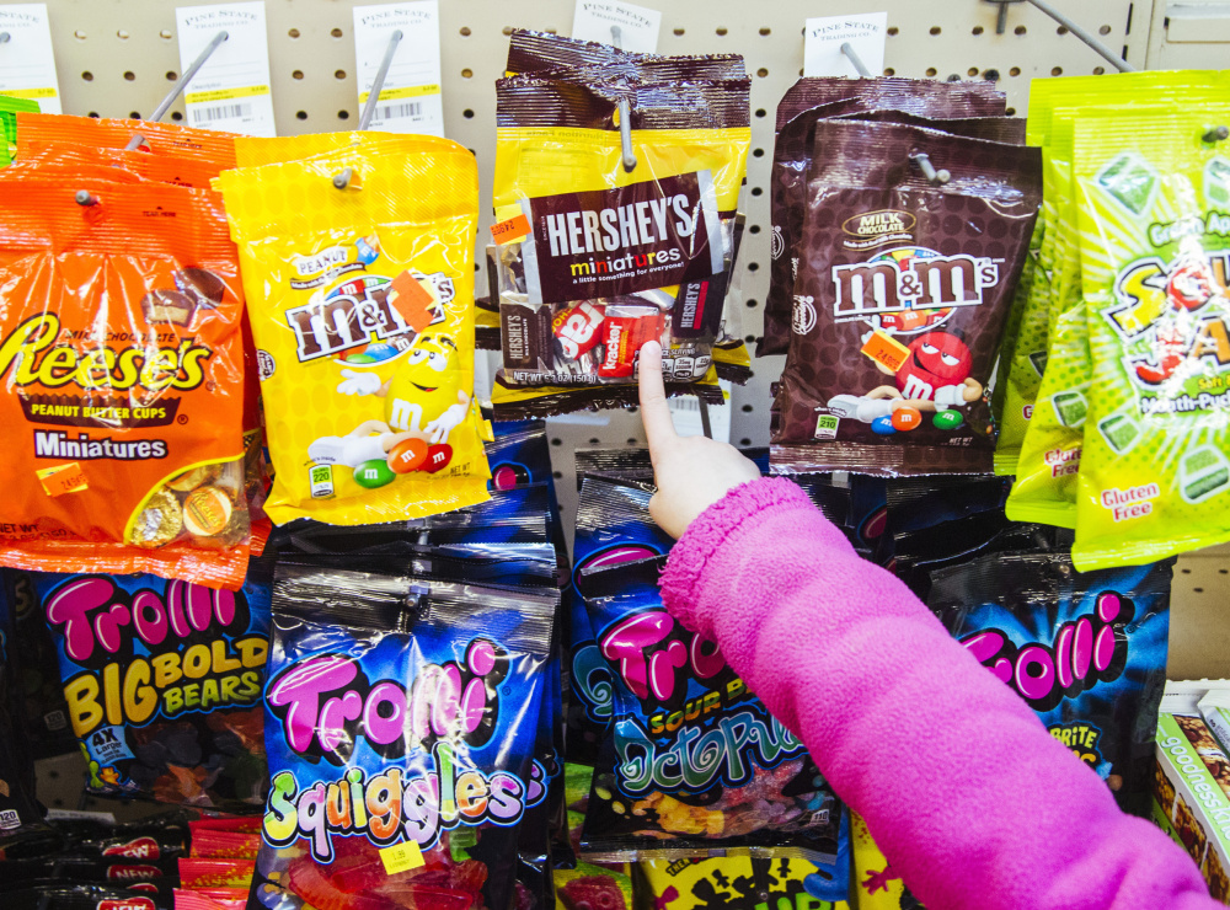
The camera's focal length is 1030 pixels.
> Looking at this picture, how long is the brown m&m's milk chocolate bag near [902, 298]?
about 6.6 inches
> will need to grip the brown m&m's milk chocolate bag near [902, 298], how wide is it
about 4.0 inches
> need distance the white price tag near [838, 36] to the brown m&m's milk chocolate bag near [902, 298]
about 7.6 inches
> What's the grasp width for the white price tag near [838, 36]?
about 1.9 inches
